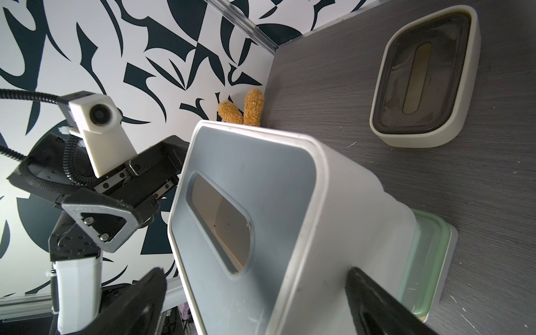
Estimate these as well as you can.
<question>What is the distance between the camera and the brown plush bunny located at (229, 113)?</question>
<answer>Approximately 0.713m</answer>
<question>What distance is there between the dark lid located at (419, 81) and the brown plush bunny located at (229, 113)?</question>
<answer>Approximately 0.555m</answer>
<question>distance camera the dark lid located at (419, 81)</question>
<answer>Approximately 0.309m</answer>
